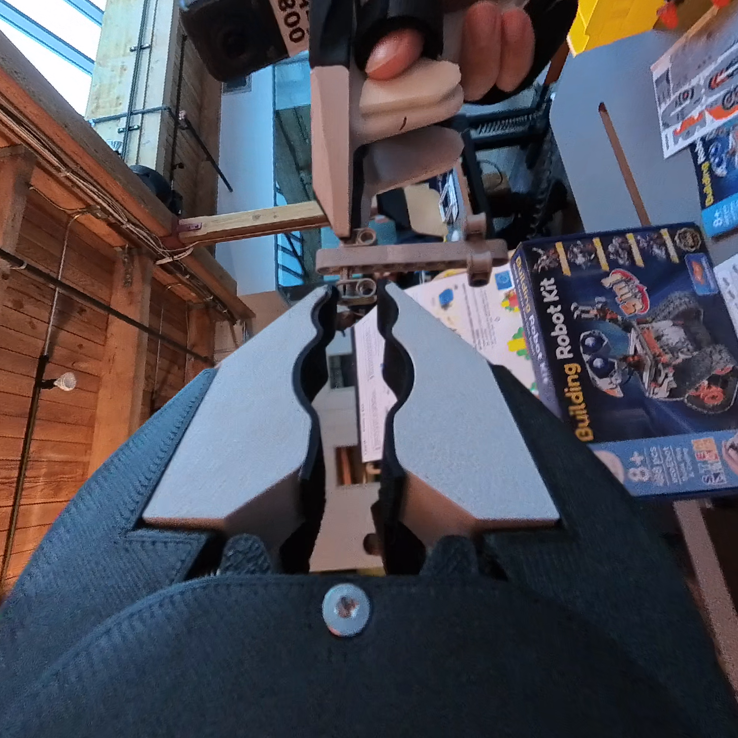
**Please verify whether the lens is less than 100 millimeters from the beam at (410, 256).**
Nope.

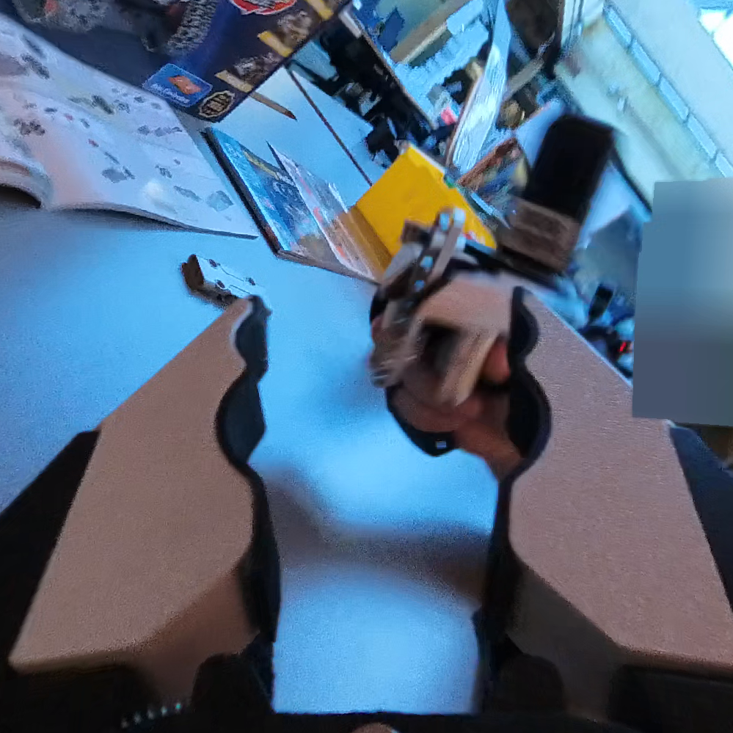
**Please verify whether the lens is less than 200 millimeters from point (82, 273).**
Nope.

